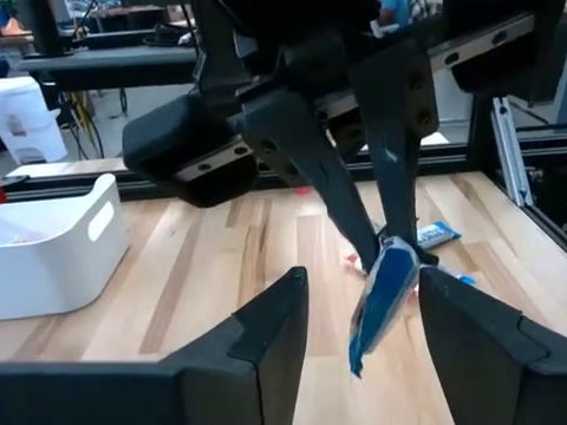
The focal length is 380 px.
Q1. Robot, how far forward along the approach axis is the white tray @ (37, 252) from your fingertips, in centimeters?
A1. approximately 17.8 cm

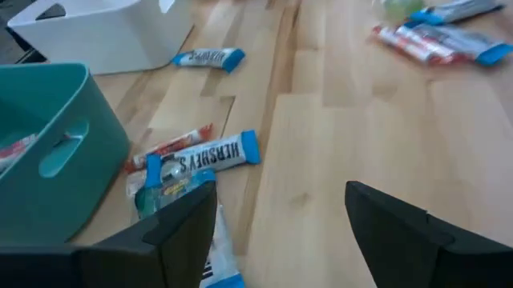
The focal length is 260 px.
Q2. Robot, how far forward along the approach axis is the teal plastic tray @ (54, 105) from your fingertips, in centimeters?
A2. approximately 15.8 cm

